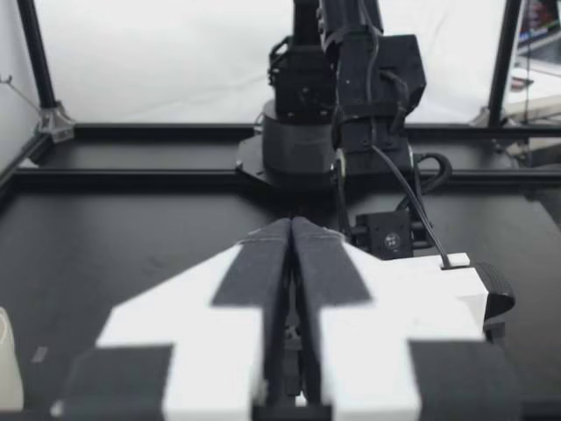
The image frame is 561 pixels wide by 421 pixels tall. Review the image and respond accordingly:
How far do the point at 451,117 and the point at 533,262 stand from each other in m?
0.397

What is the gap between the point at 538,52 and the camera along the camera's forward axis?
129.3cm

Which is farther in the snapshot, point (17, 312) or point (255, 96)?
point (255, 96)

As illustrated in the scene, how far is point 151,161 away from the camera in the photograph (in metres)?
0.785

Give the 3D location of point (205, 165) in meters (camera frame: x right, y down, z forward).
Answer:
(-0.128, -0.058, 0.774)

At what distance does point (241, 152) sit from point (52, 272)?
0.288 metres

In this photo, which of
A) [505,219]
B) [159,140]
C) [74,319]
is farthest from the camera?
[159,140]

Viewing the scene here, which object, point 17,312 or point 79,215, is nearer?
point 17,312

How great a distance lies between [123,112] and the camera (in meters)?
0.923

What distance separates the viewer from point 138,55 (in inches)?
35.01

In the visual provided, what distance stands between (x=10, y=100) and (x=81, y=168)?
0.126 metres

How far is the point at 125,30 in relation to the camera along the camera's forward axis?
86.4 cm

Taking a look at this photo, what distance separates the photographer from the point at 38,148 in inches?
30.38

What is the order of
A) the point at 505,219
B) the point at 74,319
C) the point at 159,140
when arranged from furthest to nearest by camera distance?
the point at 159,140
the point at 505,219
the point at 74,319

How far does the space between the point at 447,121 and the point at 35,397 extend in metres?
0.751

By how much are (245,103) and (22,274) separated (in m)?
0.500

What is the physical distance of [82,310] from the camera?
559 millimetres

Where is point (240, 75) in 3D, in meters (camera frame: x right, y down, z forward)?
(-0.098, -0.226, 0.957)

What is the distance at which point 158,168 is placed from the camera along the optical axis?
2.445 ft

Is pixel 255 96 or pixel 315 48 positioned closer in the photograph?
pixel 315 48

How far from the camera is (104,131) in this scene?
0.840 m

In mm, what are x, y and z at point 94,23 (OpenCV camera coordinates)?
(-308, -279, 845)

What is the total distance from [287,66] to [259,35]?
0.333 metres
